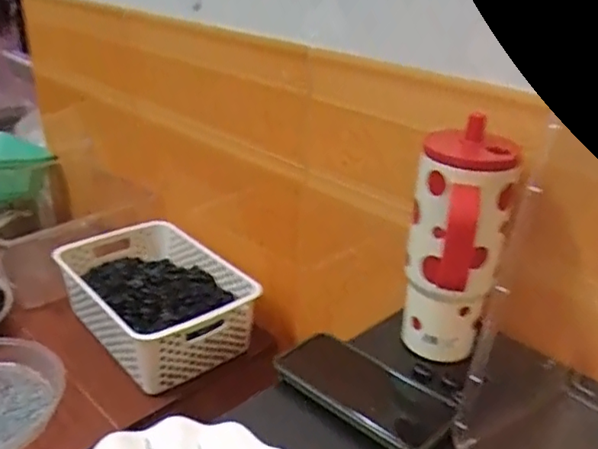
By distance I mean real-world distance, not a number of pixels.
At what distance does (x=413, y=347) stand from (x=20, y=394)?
1.821 feet

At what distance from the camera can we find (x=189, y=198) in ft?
3.801

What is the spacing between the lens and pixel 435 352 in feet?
1.908

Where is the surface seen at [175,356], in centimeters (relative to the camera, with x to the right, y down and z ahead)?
(-17.0, 18.3, 81.0)

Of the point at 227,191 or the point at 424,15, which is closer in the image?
the point at 424,15

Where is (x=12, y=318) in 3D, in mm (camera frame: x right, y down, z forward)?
(-477, 157, 978)

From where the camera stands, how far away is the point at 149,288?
2.935ft

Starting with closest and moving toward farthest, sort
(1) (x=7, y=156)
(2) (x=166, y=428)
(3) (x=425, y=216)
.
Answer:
(2) (x=166, y=428) < (3) (x=425, y=216) < (1) (x=7, y=156)

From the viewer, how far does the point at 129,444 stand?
0.439 m

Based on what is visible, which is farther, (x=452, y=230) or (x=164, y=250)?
(x=164, y=250)

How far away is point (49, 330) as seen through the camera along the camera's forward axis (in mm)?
1017

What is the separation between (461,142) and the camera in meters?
0.529

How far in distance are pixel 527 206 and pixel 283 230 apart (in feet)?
1.798

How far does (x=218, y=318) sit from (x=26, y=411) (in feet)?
0.916

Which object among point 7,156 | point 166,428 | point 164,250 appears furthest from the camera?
point 7,156

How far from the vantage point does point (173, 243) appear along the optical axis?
3.511ft

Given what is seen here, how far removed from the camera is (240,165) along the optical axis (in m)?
1.136

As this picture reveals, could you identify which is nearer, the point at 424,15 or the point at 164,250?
the point at 424,15

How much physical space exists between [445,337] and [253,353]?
0.431 m

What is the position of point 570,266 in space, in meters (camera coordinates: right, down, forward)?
(0.254, 0.040, 0.550)

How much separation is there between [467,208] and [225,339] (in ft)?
1.638

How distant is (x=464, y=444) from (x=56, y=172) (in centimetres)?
118.6

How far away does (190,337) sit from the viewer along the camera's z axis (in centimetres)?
81.0
